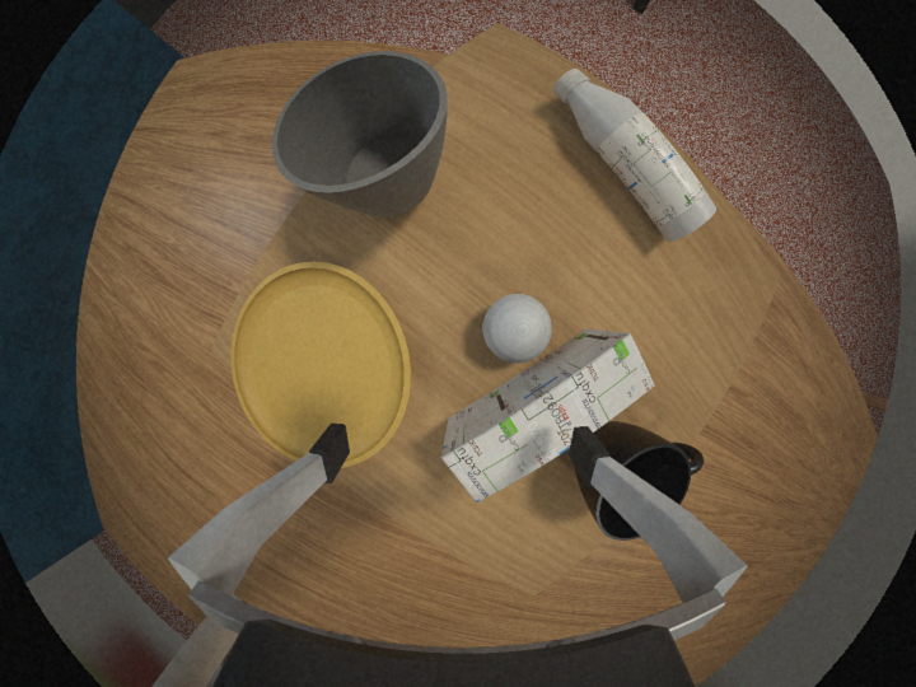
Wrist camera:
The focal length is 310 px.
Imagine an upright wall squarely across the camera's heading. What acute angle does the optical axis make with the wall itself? ~5 deg
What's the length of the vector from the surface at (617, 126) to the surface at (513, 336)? ~6 inches
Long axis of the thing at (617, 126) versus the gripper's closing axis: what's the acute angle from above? ~50 deg
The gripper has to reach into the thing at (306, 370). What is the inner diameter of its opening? ~6 inches
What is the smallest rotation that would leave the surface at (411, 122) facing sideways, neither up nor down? ~12 deg
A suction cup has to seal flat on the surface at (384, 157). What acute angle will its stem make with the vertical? ~0 deg
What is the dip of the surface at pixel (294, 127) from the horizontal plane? ~84 deg
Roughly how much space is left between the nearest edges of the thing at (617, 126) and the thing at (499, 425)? ~4 inches
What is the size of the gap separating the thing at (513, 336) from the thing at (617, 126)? ~4 inches
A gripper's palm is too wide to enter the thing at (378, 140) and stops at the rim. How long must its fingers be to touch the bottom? ~3 inches
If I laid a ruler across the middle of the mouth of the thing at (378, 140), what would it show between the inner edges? ~3 inches
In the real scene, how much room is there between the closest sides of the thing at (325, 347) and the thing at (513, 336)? ~2 inches
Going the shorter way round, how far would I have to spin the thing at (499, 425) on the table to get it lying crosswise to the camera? ~33 deg
